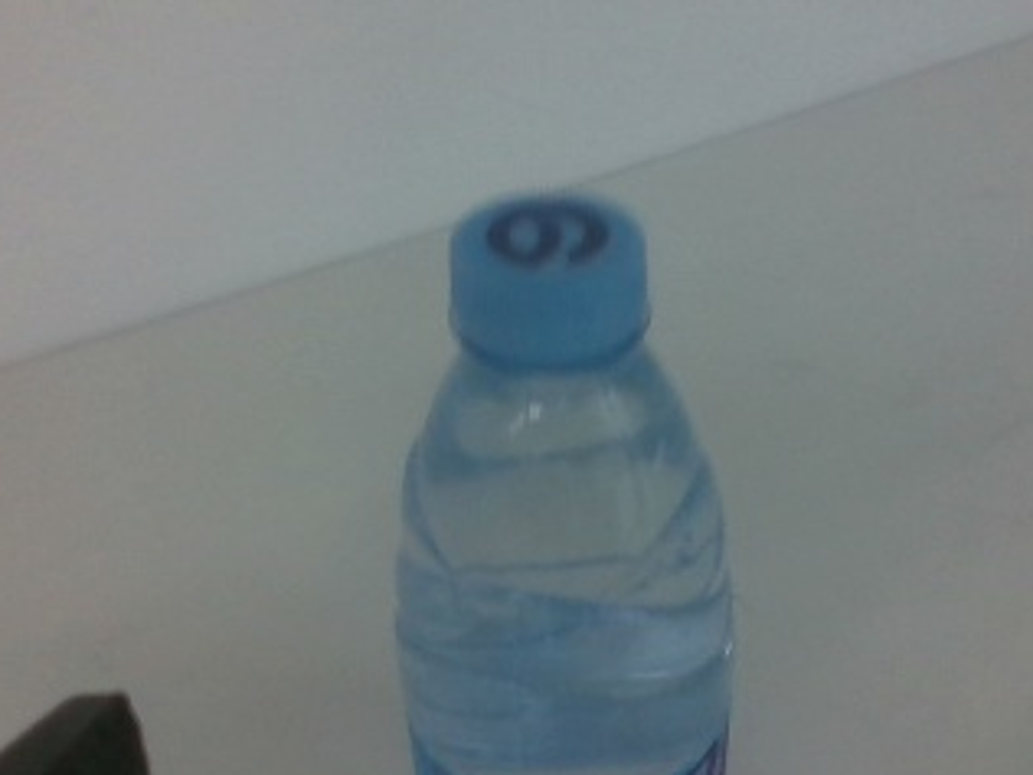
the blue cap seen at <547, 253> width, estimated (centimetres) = 2.8
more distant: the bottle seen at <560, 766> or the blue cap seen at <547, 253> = bottle
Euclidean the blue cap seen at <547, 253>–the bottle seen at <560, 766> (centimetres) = 9.1
